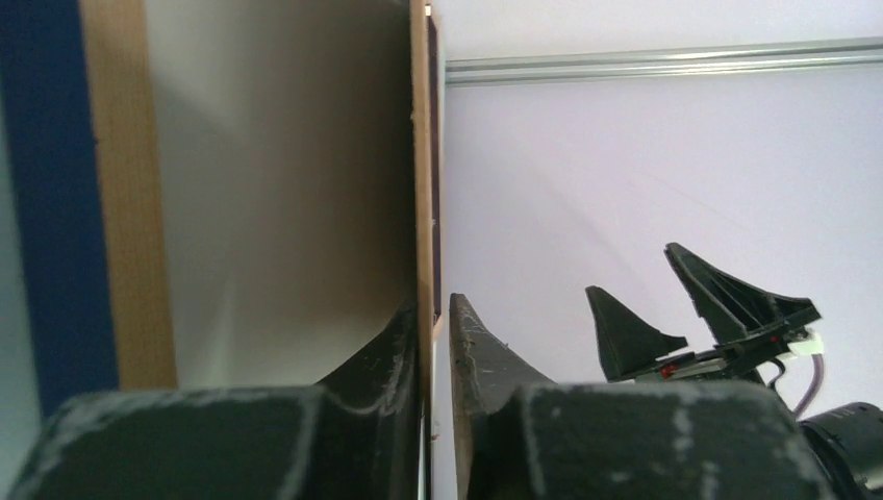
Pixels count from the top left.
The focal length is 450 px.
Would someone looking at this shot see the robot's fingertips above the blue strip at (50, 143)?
No.
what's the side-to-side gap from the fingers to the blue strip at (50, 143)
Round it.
I'd say 8 cm to the left.
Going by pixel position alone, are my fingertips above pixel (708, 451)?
Yes.
